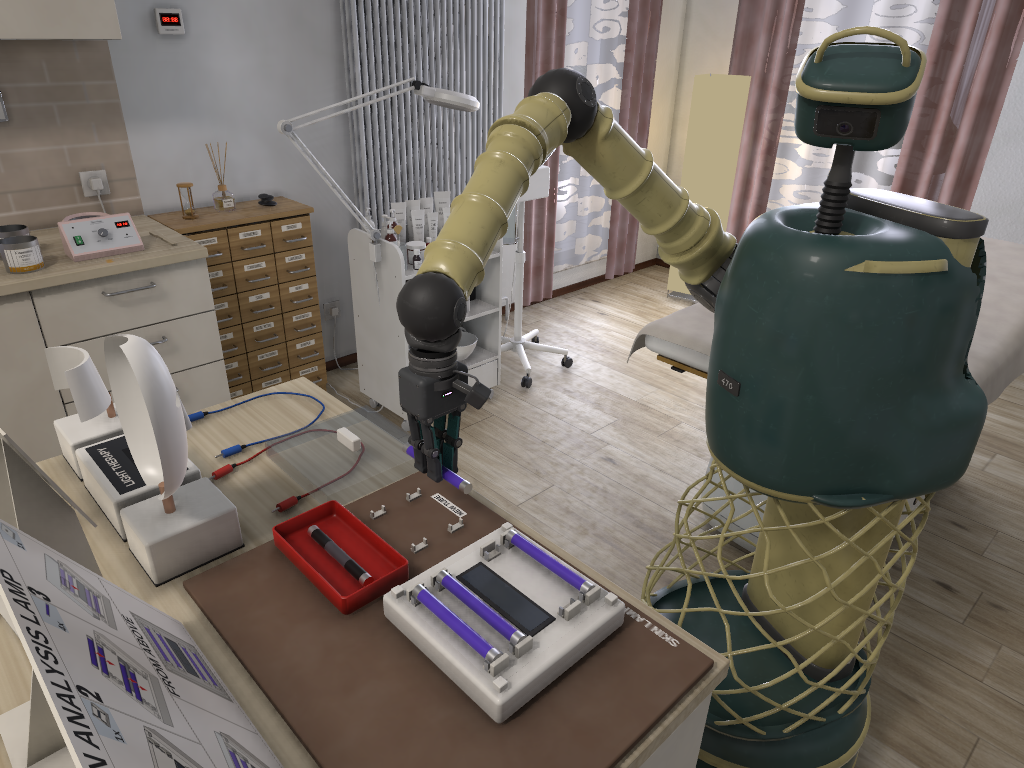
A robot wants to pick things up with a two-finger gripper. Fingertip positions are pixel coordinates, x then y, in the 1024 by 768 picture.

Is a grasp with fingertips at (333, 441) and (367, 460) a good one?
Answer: Yes

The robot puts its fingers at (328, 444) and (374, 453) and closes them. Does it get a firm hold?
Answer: Yes

